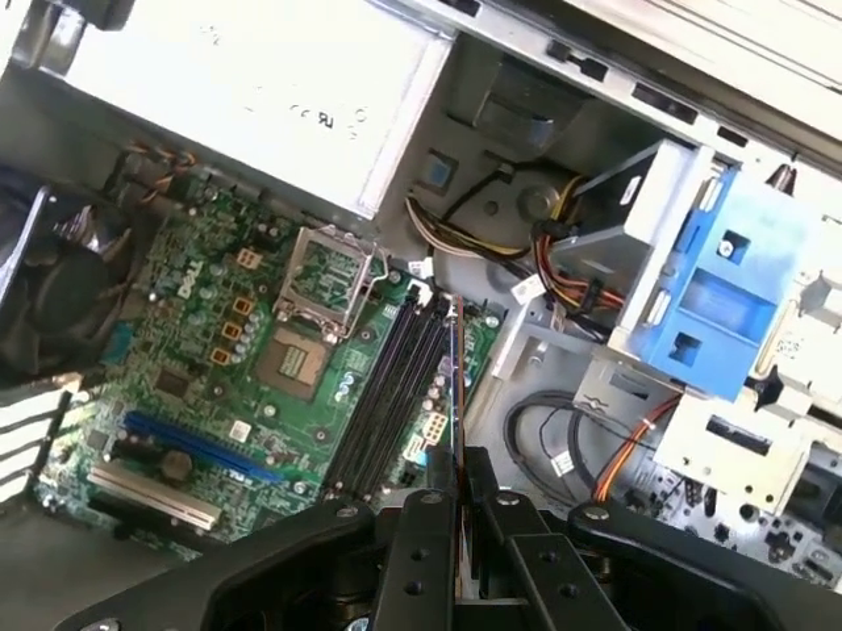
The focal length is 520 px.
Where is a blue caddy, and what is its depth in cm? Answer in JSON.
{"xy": [711, 288], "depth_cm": 20.6}
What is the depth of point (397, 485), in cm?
34.8
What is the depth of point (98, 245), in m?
0.25
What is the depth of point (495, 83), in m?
0.20
